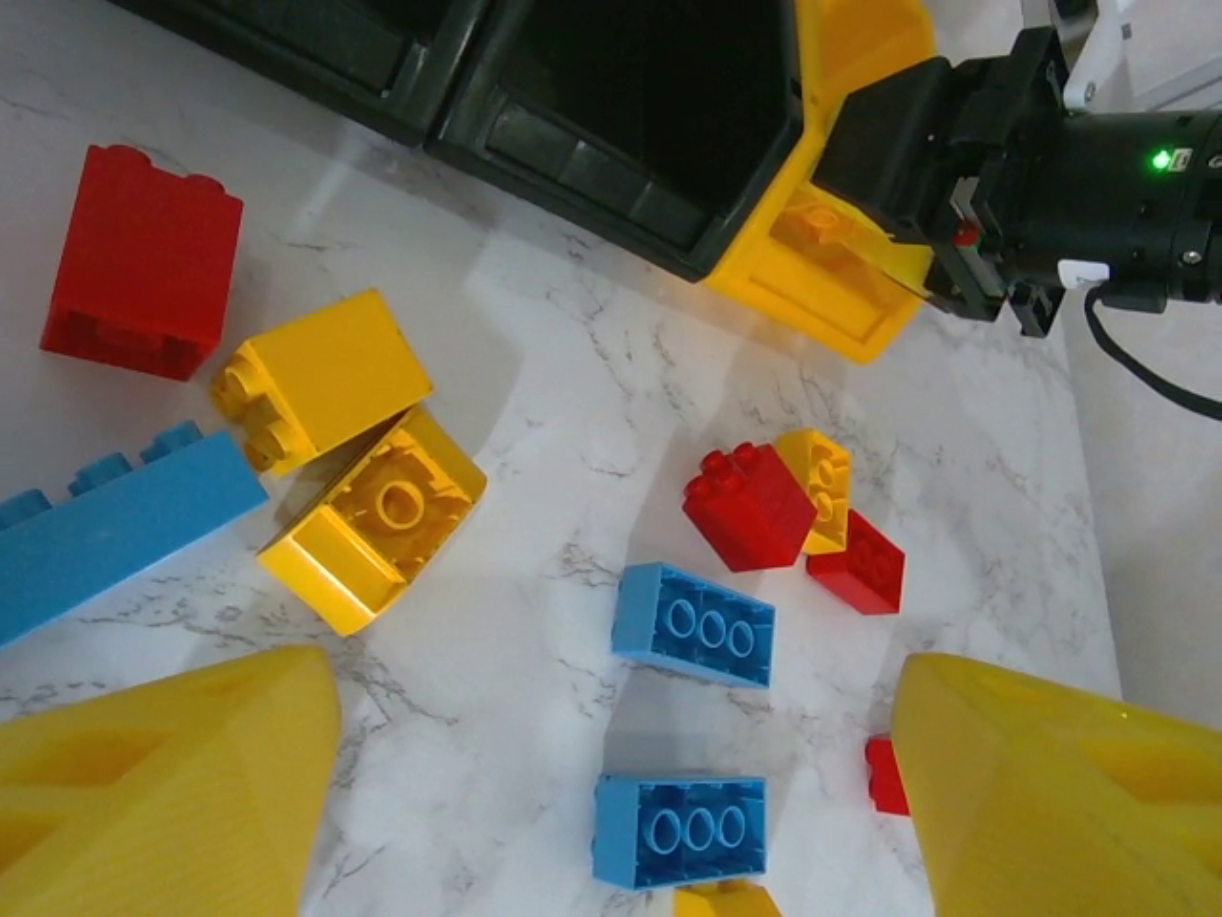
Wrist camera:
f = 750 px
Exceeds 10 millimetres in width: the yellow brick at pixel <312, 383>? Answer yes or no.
yes
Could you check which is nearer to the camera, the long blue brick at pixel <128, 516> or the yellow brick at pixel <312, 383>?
The long blue brick is the nearer one.
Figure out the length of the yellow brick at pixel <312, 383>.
Best guess, 48 millimetres.
